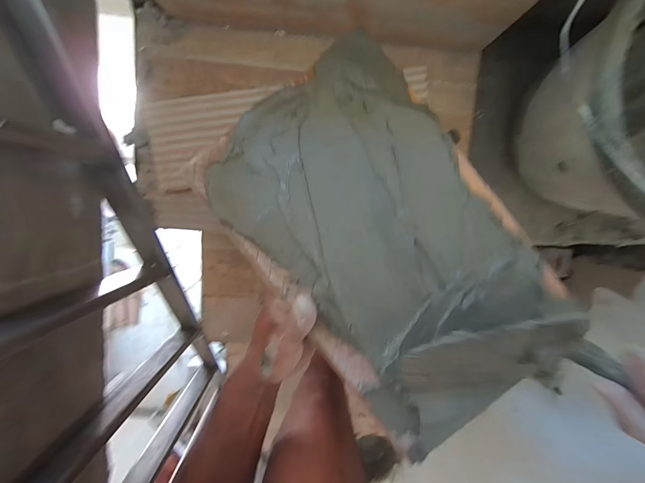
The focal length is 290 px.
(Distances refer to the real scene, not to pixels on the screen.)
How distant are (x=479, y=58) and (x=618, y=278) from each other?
0.448 m

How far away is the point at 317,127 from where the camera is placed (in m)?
0.253

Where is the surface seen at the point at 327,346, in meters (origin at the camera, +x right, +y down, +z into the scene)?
(0.004, 0.092, 0.257)

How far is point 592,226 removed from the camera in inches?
16.13

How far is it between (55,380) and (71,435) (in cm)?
6.2

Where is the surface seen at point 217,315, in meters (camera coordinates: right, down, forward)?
(-0.213, 0.150, 0.595)

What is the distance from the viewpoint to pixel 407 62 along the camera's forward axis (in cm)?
37.1

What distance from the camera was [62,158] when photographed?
25.3 cm

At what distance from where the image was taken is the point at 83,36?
26.9 cm

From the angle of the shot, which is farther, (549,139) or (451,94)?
(451,94)

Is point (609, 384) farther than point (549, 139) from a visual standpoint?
No

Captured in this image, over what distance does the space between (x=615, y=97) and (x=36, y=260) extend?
1.451 ft

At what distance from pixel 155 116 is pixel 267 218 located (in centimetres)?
19.6

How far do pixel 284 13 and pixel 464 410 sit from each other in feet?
1.374

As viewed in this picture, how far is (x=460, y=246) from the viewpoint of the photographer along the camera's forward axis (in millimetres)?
255

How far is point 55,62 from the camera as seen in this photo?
0.211 m

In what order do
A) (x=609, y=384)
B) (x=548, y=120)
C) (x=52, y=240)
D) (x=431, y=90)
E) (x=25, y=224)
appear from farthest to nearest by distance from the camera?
(x=431, y=90), (x=548, y=120), (x=52, y=240), (x=25, y=224), (x=609, y=384)

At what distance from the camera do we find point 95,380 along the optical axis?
1.018 feet

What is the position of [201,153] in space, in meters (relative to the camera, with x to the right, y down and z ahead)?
(-0.106, -0.077, 0.256)

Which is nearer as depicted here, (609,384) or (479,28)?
(609,384)

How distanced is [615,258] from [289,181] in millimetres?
612

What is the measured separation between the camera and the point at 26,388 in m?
0.224

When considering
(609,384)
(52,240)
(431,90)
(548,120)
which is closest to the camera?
(609,384)
